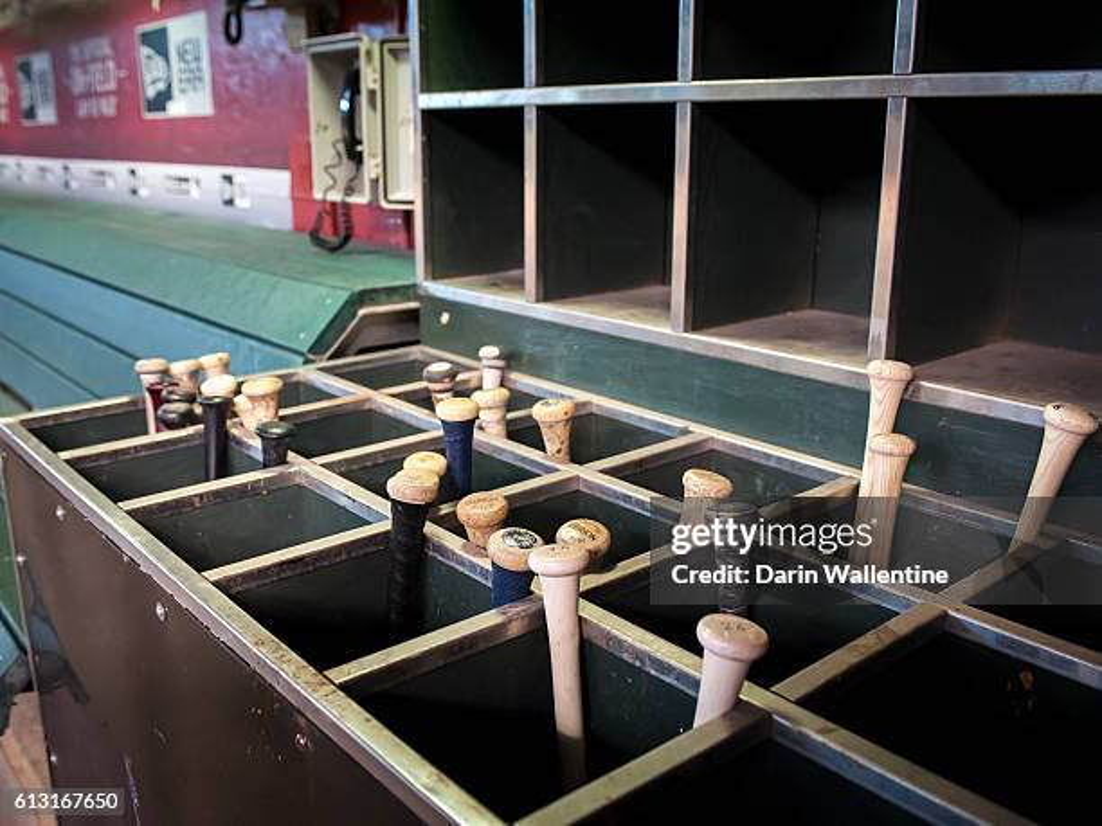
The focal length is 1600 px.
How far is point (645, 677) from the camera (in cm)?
136.7
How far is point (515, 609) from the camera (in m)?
1.415
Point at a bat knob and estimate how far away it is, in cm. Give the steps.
Location: (731, 637)
Edge pixels: (697, 627), (767, 646)
Size in pixels = sqrt((767 - 697)^2 + (646 - 627)^2) = 73 px
Actual size: about 5.6 cm
Distance from the camera = focal length * actual size / size in pixels = 1600 * 5.6 / 73 = 122.7 cm
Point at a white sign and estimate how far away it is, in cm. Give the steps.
Location: (175, 67)
Edge pixels: (173, 18), (177, 116)
Size in pixels = sqrt((177 - 173)^2 + (116 - 18)^2) = 98 px
Actual size: about 24.6 cm
Distance from the camera = focal length * actual size / size in pixels = 1600 * 24.6 / 98 = 401.6 cm
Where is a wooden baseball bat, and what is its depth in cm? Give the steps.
Location: (564, 650)
Edge pixels: (557, 546), (575, 787)
Size in pixels = sqrt((575 - 557)^2 + (787 - 546)^2) = 242 px
Actual size: about 20.5 cm
Distance from the camera = focal length * actual size / size in pixels = 1600 * 20.5 / 242 = 135.5 cm
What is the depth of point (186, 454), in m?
1.864
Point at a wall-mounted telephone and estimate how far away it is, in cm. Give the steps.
Location: (339, 157)
Edge pixels: (330, 251), (357, 62)
Size in pixels = sqrt((357 - 330)^2 + (251 - 62)^2) = 191 px
Actual size: about 36.0 cm
Distance from the camera = focal length * actual size / size in pixels = 1600 * 36.0 / 191 = 301.6 cm
